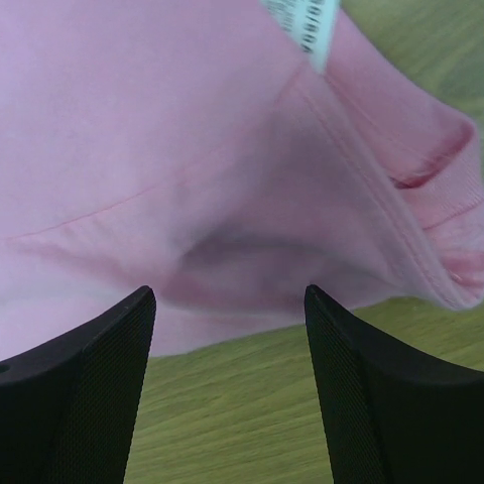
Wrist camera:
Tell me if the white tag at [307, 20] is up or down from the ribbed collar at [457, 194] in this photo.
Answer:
up
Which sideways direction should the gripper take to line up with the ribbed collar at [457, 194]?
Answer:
right
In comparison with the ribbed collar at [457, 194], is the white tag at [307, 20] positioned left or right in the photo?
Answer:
left
